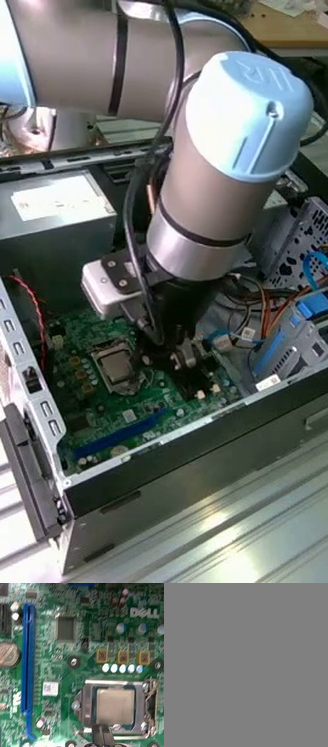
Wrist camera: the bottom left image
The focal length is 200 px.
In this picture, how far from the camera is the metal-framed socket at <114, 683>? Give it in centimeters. Its depth is about 17.3 centimeters.
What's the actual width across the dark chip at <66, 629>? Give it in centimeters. Approximately 1.5 centimeters.
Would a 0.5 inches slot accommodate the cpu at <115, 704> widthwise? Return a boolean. false
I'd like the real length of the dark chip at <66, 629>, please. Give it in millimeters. Around 23 millimeters, longest side.
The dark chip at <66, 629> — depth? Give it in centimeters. 17.4 centimeters.
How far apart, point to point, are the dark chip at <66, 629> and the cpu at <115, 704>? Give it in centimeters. About 7.9 centimeters, straight-line.
